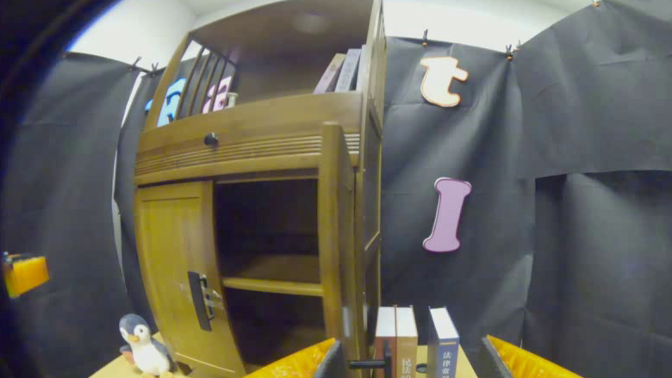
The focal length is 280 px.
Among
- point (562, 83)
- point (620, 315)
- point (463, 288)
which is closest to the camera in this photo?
point (620, 315)

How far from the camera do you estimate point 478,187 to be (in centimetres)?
91.5

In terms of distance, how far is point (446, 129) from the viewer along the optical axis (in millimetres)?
950

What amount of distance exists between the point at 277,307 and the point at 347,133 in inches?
26.79

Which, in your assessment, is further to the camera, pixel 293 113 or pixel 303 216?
pixel 303 216

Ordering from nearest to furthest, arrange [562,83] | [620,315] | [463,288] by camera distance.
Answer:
[620,315] → [562,83] → [463,288]

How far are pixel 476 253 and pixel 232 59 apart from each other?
124.0 cm

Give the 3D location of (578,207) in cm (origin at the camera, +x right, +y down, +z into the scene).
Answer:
(66.3, 2.8, 54.6)

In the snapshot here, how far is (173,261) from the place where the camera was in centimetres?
51.7

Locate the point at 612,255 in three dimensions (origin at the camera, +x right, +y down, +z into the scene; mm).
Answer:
(646, 148, 385)

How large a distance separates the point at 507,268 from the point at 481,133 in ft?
1.99

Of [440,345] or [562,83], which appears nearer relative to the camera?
[440,345]

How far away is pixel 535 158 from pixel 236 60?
3.852 ft

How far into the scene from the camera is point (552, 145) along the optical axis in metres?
0.69

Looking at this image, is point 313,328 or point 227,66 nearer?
point 313,328

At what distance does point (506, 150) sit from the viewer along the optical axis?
3.012 feet

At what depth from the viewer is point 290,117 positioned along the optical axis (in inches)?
18.15

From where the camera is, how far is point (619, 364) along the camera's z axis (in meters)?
0.24

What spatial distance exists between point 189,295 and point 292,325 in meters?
0.40

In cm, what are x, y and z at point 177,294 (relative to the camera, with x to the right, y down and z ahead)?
(-38.4, 23.7, 51.4)

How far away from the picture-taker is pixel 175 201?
0.52m

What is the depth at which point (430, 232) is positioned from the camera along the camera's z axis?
35.87 inches

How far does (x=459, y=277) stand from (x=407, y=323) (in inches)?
20.68
